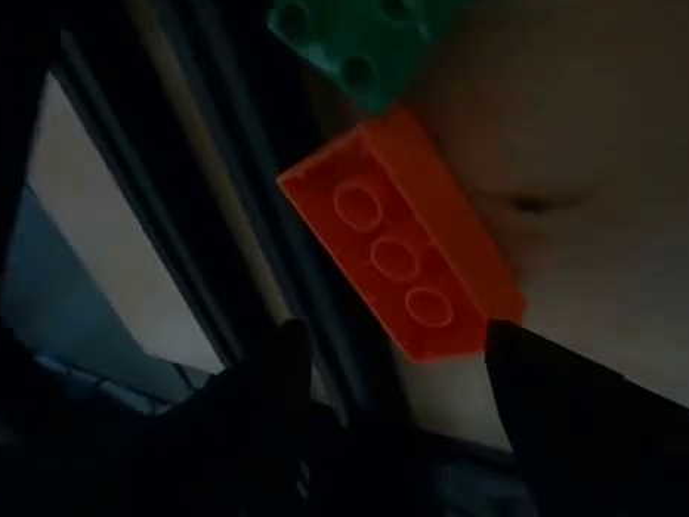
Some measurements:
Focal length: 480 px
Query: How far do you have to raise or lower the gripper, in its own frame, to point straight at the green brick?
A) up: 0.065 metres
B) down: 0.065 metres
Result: A
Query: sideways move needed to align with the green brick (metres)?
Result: Left: 0.010 metres
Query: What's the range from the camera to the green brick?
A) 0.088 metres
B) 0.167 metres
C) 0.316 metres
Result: A
